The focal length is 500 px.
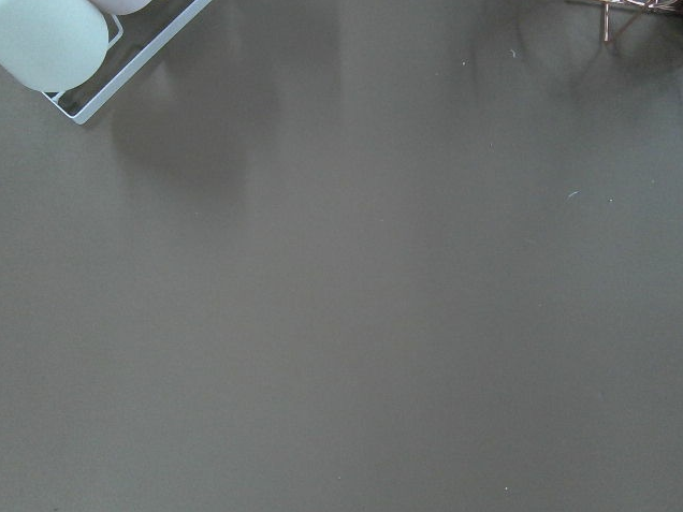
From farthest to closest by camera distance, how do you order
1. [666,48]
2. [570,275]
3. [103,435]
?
[666,48], [570,275], [103,435]

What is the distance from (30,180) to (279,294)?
226mm

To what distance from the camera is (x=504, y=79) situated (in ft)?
1.42

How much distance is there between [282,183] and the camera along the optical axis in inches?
16.34

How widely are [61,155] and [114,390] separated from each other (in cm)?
19.8

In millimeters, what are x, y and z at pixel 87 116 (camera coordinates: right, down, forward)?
(-211, -116, 415)

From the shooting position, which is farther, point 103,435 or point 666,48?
point 666,48

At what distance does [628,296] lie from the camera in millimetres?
411

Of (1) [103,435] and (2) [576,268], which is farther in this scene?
(2) [576,268]

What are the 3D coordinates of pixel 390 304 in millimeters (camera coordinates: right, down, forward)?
(40, 39, 405)

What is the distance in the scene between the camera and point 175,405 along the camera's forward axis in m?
0.39

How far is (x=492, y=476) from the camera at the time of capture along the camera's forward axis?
15.38 inches

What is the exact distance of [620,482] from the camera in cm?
39.3

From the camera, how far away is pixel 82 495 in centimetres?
38.0

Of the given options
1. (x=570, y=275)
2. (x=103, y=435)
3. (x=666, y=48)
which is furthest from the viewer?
(x=666, y=48)

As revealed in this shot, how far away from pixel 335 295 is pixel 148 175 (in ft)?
0.60

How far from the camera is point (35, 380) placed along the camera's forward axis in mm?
390

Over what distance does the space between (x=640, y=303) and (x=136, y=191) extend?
0.42 metres

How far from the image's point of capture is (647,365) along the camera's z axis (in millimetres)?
405

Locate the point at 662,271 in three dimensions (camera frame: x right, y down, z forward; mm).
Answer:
(267, 13, 415)

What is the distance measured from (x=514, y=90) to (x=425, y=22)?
3.85 inches
